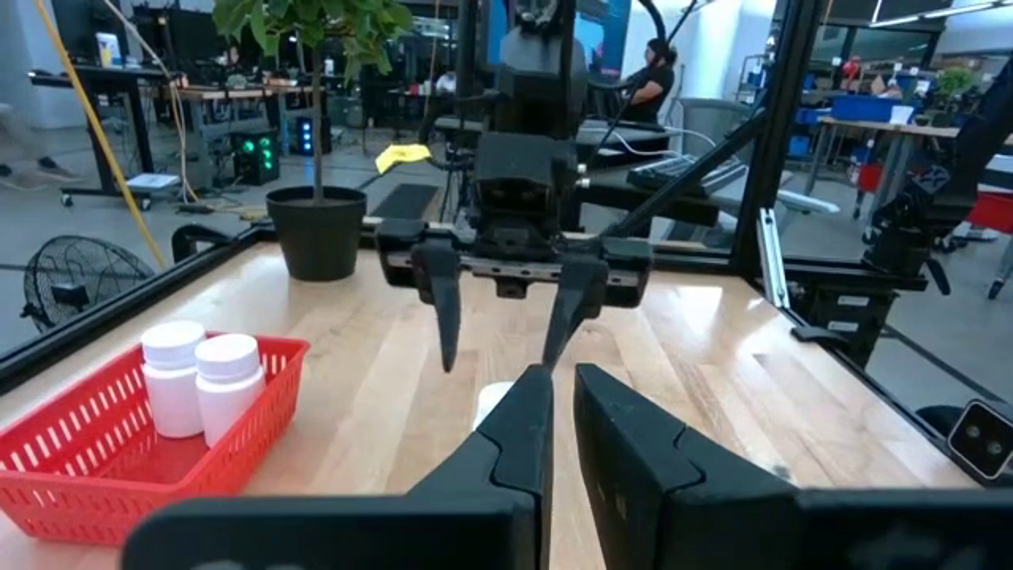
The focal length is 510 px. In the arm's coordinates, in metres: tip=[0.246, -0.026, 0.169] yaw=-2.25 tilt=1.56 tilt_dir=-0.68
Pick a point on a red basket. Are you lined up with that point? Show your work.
Red basket: at (65, 501)
Where the gripper would land if lowered straight down: below the image
Offset right in the image ≈ -0.214 m
Offset up in the image ≈ 0.098 m
Image right, in the arm's axes = (cos(yaw), sin(yaw)) = (cos(-2.25), sin(-2.25)) = (-0.628, -0.778)
Image up, in the arm's axes = (-sin(yaw), cos(yaw)) = (0.778, -0.628)
Move = offset right · image right + offset up · image up = -0.214 · (-0.628, -0.778) + 0.098 · (0.778, -0.628) = (0.211, 0.105) m
Target = tip + move = (0.246, -0.026) + (0.211, 0.105) = (0.457, 0.079) m
Distance to move = √(0.211² + 0.105²) = 0.236 m
Lined up (within 0.02 m)? 0.236 ≥ 0.02, so no
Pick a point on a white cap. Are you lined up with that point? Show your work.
White cap: at (170, 341)
Where the gripper would land if lowered straight down: below the image
Offset right in the image ≈ -0.213 m
Offset up in the image ≈ 0.186 m
Image right, in the arm's axes = (cos(yaw), sin(yaw)) = (cos(-2.25), sin(-2.25)) = (-0.628, -0.778)
Image up, in the arm's axes = (-sin(yaw), cos(yaw)) = (0.778, -0.628)
Move = offset right · image right + offset up · image up = -0.213 · (-0.628, -0.778) + 0.186 · (0.778, -0.628) = (0.278, 0.049) m
Target = tip + move = (0.246, -0.026) + (0.278, 0.049) = (0.524, 0.023) m
Distance to move = √(0.278² + 0.049²) = 0.282 m
Lined up (within 0.02 m)? 0.282 ≥ 0.02, so no
